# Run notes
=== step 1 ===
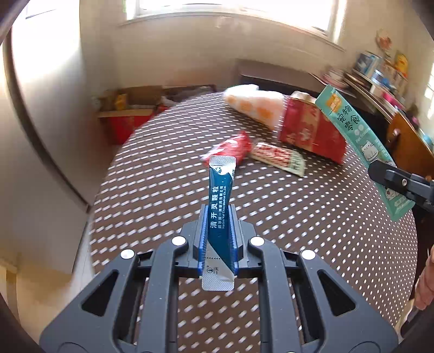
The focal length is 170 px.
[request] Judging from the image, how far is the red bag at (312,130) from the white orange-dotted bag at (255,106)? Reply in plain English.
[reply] Best guess: 3.9 inches.
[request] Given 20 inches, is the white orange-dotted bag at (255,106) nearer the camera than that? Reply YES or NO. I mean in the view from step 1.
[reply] YES
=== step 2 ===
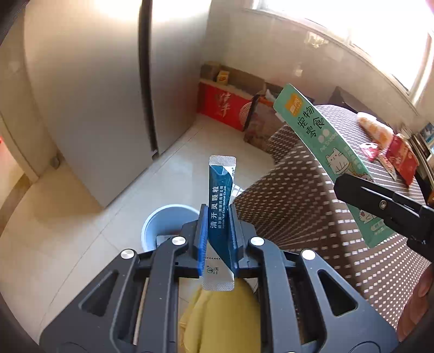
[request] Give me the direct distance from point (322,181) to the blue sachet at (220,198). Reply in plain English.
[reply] Straight line: 5.6 inches.
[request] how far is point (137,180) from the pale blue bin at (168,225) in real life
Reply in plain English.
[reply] It comes to 16.1 inches.
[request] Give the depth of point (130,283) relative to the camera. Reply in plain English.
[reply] Roughly 2.0 inches from the viewpoint.
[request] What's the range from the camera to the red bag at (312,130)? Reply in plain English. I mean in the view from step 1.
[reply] I'd say 8.8 inches.
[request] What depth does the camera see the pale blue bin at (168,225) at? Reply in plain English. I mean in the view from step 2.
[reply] Roughly 26.6 inches from the viewpoint.
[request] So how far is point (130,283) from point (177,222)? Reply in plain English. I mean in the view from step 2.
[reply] Somewhere around 26.4 inches.
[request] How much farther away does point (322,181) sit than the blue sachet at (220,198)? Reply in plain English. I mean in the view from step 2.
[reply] About 2.6 inches.
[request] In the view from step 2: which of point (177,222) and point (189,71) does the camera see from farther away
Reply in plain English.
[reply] point (189,71)
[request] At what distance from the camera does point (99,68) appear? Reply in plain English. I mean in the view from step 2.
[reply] The depth is 14.5 inches.
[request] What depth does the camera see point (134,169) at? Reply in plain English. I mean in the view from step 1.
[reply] About 7.4 inches from the camera.
